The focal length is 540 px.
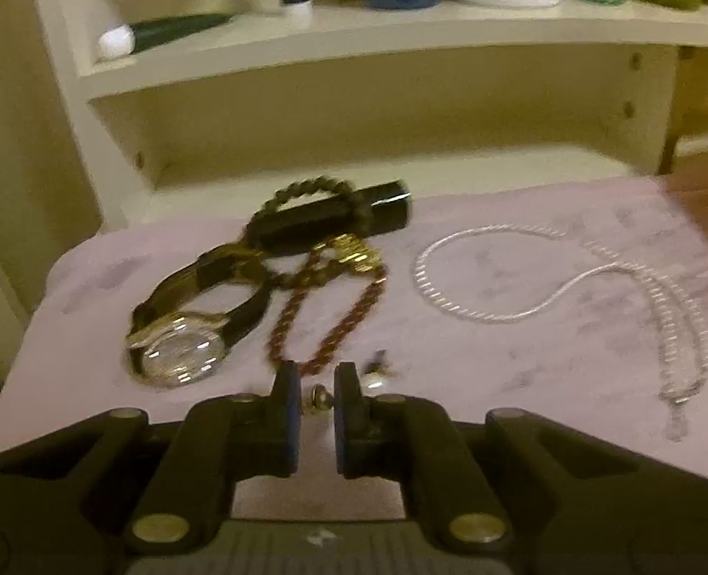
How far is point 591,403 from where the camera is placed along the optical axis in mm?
173

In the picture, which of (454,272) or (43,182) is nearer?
(454,272)

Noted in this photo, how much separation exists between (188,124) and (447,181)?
0.175 m

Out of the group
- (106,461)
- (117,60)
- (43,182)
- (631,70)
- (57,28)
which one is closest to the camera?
(106,461)

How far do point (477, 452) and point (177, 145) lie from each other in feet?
1.041

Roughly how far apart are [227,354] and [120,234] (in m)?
0.116

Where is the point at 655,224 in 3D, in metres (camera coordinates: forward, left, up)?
(0.247, -0.156, 0.030)

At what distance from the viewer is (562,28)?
0.752ft

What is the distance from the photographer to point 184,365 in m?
0.191

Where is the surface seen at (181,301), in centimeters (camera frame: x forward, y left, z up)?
(21.5, 7.1, -0.6)

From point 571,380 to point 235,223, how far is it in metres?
0.179

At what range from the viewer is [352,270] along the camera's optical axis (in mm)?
238

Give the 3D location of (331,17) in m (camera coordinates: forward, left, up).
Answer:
(0.248, 0.010, 0.136)

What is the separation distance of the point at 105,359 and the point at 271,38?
160mm

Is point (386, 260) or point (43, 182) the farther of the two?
point (43, 182)

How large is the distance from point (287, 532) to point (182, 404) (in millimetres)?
136

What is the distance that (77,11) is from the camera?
214 mm

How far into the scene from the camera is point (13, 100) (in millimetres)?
309

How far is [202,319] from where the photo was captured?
19.1cm

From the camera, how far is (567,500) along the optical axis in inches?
2.58

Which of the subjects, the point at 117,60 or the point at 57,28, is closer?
the point at 57,28

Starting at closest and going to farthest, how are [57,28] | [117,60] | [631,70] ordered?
1. [57,28]
2. [117,60]
3. [631,70]

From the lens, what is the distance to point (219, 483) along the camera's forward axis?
7.2 cm
